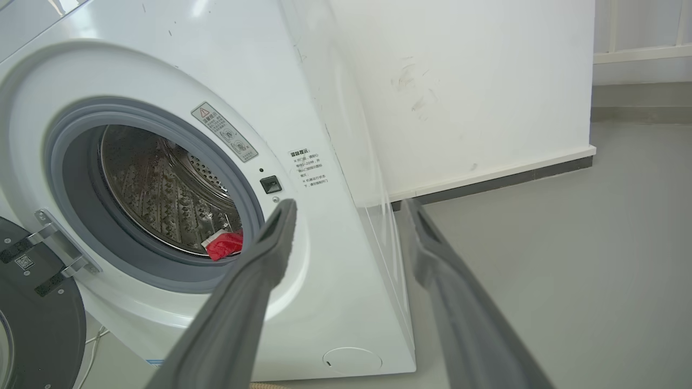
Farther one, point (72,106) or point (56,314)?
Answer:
point (56,314)
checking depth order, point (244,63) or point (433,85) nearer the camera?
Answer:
point (244,63)
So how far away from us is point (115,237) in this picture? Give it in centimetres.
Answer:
46.9
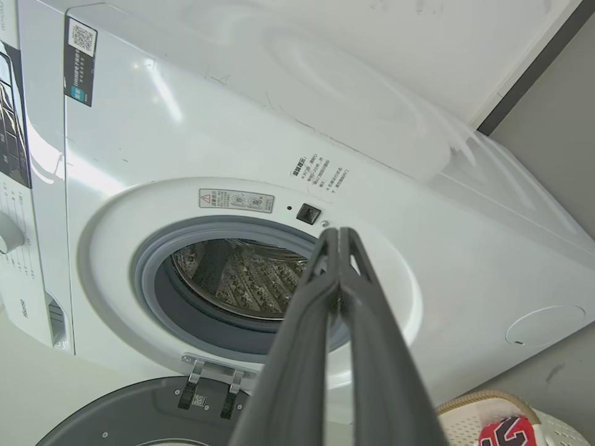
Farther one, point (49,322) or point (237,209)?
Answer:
point (49,322)
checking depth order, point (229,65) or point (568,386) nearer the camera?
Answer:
point (229,65)
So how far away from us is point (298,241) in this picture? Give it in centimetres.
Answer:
37.3
